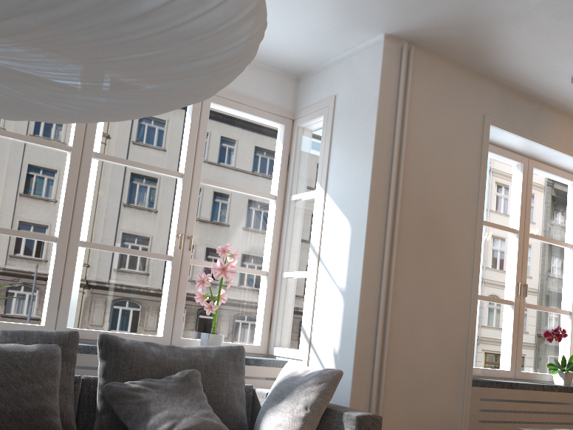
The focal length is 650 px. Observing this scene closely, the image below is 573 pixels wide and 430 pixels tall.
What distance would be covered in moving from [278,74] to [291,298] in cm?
2670

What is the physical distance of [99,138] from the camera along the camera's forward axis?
27241mm

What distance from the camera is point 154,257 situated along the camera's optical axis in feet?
13.3

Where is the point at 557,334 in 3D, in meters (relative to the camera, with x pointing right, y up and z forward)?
(1.95, -0.85, 4.56)

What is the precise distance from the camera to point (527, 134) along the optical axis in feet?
14.8

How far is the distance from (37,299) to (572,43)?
179ft

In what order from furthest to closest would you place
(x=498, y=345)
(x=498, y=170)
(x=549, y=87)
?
(x=498, y=170), (x=498, y=345), (x=549, y=87)

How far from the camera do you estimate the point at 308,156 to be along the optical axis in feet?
104

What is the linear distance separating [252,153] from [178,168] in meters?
6.22

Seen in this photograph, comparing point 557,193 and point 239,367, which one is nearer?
point 239,367

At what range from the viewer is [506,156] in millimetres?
4761

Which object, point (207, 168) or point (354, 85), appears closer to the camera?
point (354, 85)

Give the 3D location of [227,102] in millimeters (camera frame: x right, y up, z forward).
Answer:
(-387, 743, 4405)

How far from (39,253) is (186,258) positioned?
176 ft

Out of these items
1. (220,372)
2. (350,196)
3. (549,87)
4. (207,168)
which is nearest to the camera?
(220,372)

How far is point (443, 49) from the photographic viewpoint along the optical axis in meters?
4.02

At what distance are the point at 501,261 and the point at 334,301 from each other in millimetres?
47246

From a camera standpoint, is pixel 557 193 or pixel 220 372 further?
pixel 557 193

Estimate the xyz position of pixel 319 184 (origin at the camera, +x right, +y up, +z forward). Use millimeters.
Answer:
(213, 196, 4220)

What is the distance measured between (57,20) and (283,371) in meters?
2.47

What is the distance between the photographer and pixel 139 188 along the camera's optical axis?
177ft

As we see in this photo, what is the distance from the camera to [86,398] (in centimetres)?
318

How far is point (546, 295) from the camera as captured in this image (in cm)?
4819
